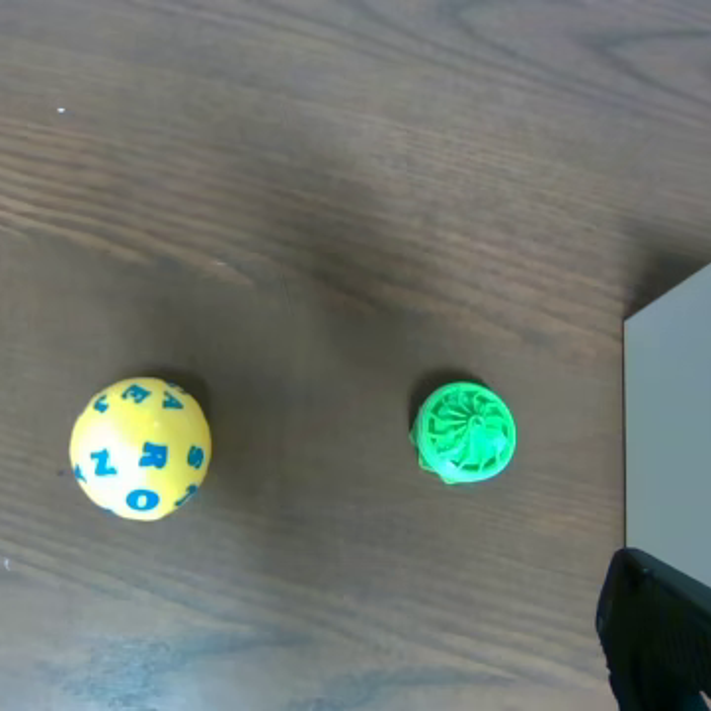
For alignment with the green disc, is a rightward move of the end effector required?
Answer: Yes
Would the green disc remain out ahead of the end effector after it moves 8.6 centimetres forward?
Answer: Yes
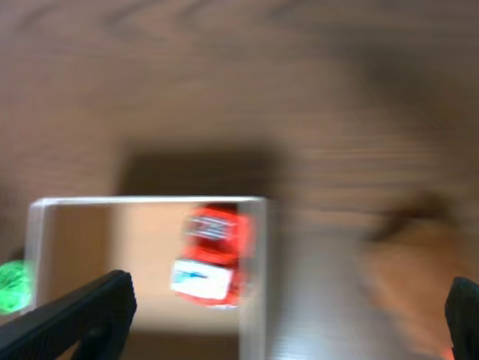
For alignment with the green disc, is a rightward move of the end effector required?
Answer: No
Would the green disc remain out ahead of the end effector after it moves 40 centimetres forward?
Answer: No
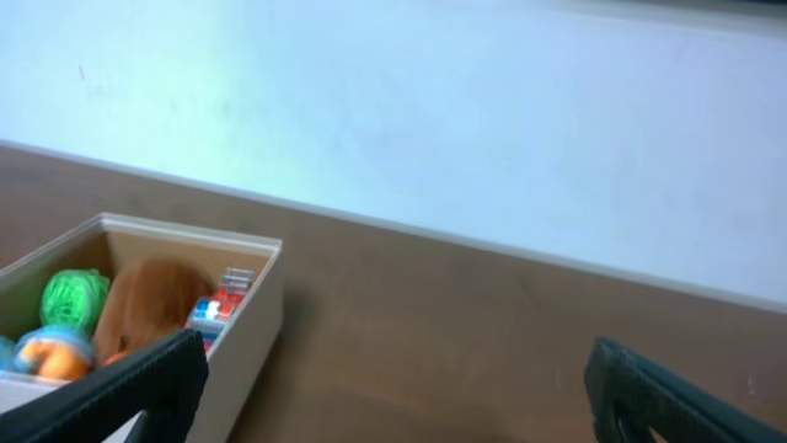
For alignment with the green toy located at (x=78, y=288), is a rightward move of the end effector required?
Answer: No
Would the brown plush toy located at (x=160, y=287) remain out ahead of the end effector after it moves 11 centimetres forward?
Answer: Yes
